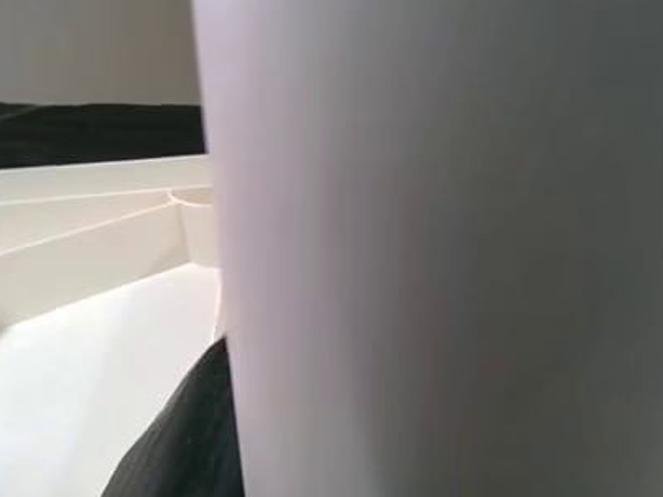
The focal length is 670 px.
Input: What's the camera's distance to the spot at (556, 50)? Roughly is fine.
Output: 0.04 meters
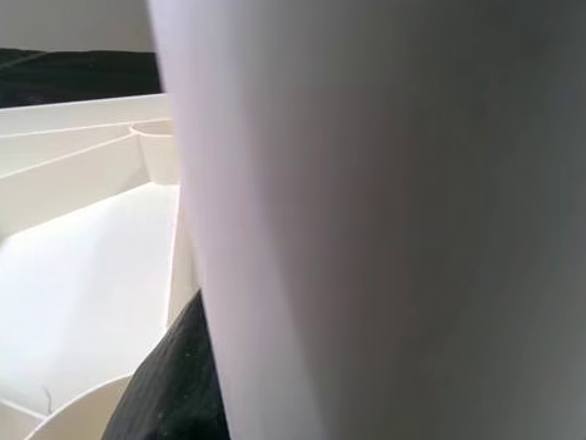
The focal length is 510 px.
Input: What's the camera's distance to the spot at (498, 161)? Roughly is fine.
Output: 0.05 meters
